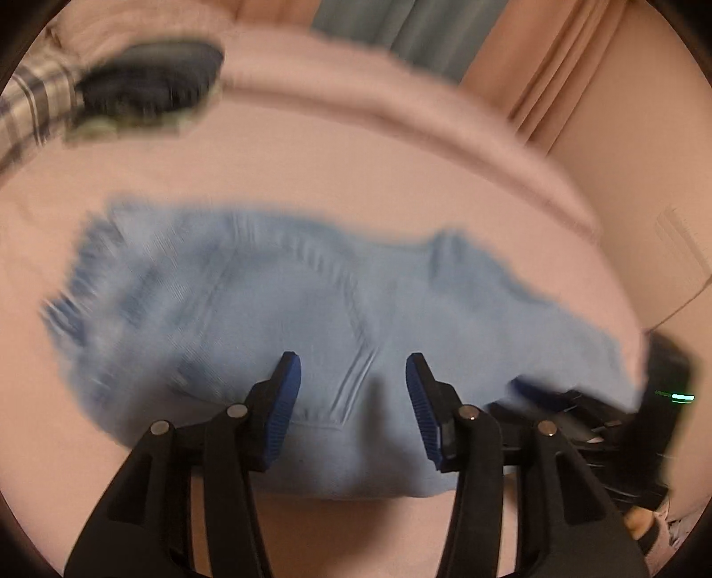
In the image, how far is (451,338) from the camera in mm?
201

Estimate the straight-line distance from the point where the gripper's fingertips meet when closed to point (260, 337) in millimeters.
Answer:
58

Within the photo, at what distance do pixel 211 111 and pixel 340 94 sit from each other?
0.233 metres

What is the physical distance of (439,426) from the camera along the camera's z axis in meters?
0.072

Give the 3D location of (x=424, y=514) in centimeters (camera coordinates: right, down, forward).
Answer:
(3.8, 12.6, 11.2)

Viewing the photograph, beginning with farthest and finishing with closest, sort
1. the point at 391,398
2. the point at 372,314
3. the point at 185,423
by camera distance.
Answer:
1. the point at 372,314
2. the point at 391,398
3. the point at 185,423

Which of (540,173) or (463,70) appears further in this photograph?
(463,70)

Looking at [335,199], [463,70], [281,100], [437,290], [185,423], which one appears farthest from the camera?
[463,70]

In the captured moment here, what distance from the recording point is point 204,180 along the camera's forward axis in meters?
0.221

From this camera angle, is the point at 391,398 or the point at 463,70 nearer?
the point at 391,398

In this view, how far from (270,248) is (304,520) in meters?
0.163

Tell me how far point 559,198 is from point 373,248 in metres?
0.717

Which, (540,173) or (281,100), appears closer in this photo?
(281,100)

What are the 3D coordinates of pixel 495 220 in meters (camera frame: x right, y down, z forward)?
(0.224, -0.113, 0.393)

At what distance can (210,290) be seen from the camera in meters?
0.152

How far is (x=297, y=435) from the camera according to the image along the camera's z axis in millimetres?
121

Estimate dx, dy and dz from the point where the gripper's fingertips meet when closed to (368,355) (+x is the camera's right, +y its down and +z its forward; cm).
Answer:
(0.7, 0.5, 3.6)

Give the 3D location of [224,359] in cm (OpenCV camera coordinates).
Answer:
(-7.0, 3.6, 12.9)

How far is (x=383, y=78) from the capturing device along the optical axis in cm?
62.7

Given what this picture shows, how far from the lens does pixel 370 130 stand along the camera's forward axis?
0.450m

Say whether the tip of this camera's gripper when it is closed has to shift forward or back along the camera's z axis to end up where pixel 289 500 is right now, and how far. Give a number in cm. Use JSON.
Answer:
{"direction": "back", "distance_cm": 3.1}

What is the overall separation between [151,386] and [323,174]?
0.270m

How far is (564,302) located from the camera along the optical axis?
328mm

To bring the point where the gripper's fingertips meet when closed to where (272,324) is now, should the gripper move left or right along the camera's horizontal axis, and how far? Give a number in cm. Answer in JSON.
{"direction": "left", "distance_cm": 5.0}

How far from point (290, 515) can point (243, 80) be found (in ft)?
1.913

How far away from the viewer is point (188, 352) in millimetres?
121
